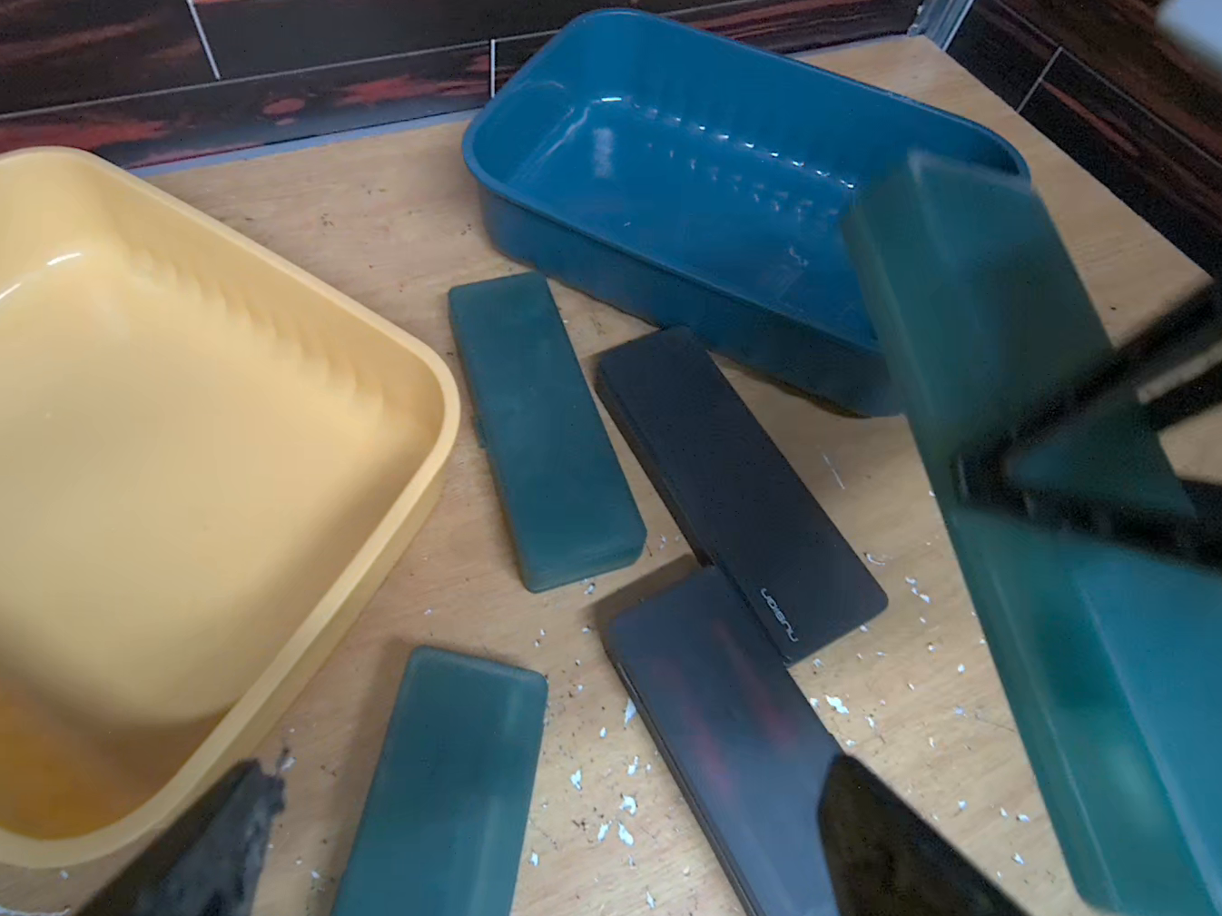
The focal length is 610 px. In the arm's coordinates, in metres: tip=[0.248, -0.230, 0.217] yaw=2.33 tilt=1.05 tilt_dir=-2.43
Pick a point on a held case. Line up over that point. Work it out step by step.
Held case: pixel (1107, 611)
Going straight down, the gripper lands at: (492, 842)
Error right in the image ≈ 0.136 m
Error up in the image ≈ 0.038 m
Image right, in the arm's axes = (cos(yaw), sin(yaw)) = (cos(2.33), sin(2.33)) = (-0.688, 0.725)
Image up, in the arm's axes = (-sin(yaw), cos(yaw)) = (-0.725, -0.688)
Move = error right × image right + error up × image up = 0.136 × (-0.688, 0.725) + 0.038 × (-0.725, -0.688) = (-0.121, 0.072) m
Goal = tip + move = (0.248, -0.230) + (-0.121, 0.072) = (0.127, -0.158) m
Length of the move = √((-0.121)² + 0.072²) = 0.141 m
Lined up to begin with (within 0.02 m)? 0.141 ≥ 0.02, so no
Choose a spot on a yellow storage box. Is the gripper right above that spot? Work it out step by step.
Yellow storage box: pixel (13, 459)
Going straight down, the gripper lands at: (492, 842)
Error right in the image ≈ -0.270 m
Error up in the image ≈ 0.168 m
Image right, in the arm's axes = (cos(yaw), sin(yaw)) = (cos(2.33), sin(2.33)) = (-0.688, 0.725)
Image up, in the arm's axes = (-sin(yaw), cos(yaw)) = (-0.725, -0.688)
Move = error right × image right + error up × image up = -0.270 × (-0.688, 0.725) + 0.168 × (-0.725, -0.688) = (0.064, -0.311) m
Goal = tip + move = (0.248, -0.230) + (0.064, -0.311) = (0.312, -0.541) m
Length of the move = √(0.064² + (-0.311)²) = 0.318 m
Lined up (within 0.02 m)? 0.318 ≥ 0.02, so no
